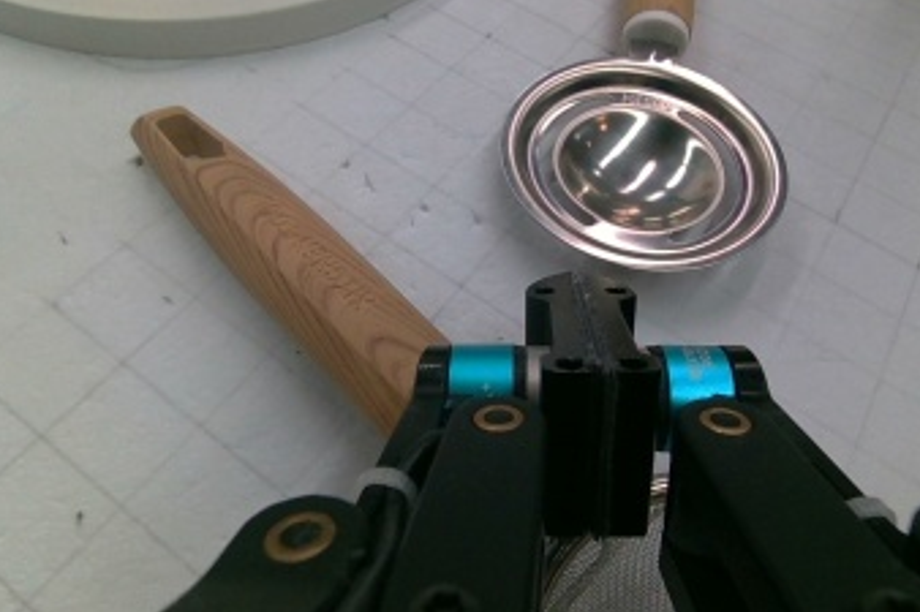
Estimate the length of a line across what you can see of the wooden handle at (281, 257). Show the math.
Actual span ≈ 2.1 cm
Opposite edges: (251, 287), (322, 220)
Span in pixels = √((322 − 251)² + (287 − 220)²) = 98 px
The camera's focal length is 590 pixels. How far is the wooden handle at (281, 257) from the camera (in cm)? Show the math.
Distance = focal length × actual span ÷ span in pixels = 590 × 2.1 ÷ 98 = 12.6 cm
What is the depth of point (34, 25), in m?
0.165
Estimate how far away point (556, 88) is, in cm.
16.3
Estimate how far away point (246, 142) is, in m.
0.159
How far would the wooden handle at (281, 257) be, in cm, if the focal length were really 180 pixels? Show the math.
Distance = focal length × actual span ÷ span in pixels = 180 × 2.1 ÷ 98 = 3.9 cm
